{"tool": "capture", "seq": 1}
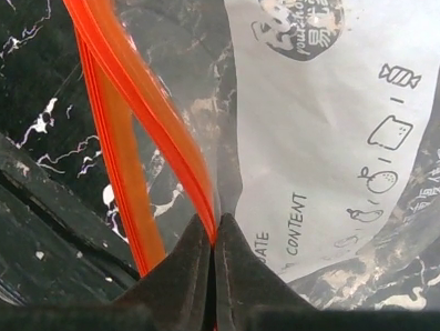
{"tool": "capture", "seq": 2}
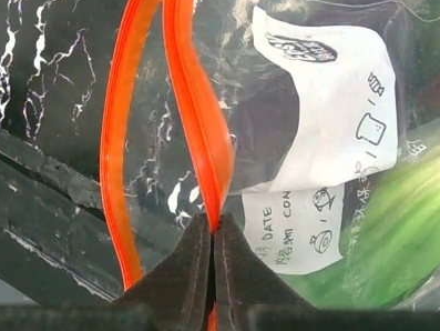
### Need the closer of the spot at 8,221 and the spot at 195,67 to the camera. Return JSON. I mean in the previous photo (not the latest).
{"answer": "spot at 195,67"}

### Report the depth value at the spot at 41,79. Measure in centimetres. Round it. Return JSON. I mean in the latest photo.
{"answer_cm": 41}

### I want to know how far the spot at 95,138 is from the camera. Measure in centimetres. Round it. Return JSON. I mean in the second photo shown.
{"answer_cm": 40}

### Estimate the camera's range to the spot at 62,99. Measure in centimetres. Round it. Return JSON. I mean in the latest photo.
{"answer_cm": 41}

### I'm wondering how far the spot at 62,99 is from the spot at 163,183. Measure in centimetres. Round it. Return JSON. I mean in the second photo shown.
{"answer_cm": 12}

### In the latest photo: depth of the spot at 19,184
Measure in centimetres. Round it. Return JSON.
{"answer_cm": 45}

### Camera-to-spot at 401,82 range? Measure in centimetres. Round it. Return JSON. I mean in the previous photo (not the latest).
{"answer_cm": 28}

